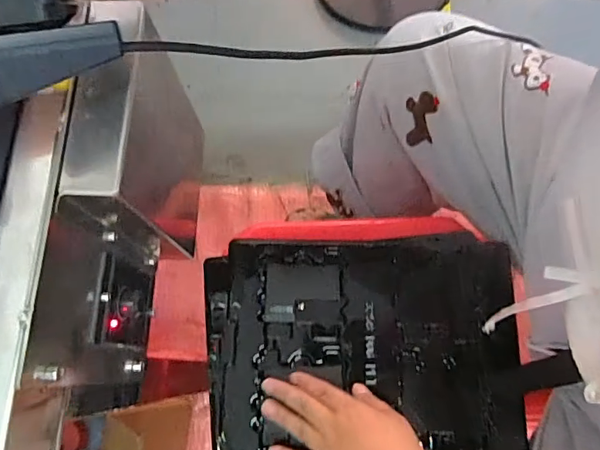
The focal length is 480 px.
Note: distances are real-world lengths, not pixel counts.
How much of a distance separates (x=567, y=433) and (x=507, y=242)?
185mm

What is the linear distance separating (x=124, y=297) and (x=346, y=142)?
41.7 cm

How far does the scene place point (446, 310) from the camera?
1.605ft

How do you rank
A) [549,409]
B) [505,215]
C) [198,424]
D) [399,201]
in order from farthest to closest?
[198,424]
[399,201]
[505,215]
[549,409]

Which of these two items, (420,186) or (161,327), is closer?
(420,186)

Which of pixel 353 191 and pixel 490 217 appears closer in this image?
pixel 490 217

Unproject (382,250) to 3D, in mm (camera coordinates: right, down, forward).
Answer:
(87, 27, 511)

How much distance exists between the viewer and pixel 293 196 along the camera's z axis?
107.0cm

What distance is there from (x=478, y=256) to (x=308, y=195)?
0.607 metres

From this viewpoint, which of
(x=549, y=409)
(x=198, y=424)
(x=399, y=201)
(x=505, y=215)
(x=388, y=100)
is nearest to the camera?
(x=549, y=409)

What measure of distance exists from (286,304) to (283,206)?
0.578m

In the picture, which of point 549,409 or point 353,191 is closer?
point 549,409

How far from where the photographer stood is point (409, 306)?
49.4 cm

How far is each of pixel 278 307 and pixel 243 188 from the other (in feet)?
1.968

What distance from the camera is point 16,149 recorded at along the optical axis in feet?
0.854

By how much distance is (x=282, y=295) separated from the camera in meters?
0.500

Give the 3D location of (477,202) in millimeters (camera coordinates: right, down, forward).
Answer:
(193, -25, 521)

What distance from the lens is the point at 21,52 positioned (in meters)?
0.219

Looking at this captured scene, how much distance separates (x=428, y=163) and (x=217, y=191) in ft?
1.939

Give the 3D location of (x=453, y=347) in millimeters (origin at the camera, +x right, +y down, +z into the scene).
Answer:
(152, 122, 476)

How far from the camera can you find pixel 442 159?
541 mm

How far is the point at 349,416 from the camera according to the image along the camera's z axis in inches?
15.57

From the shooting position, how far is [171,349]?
950 mm
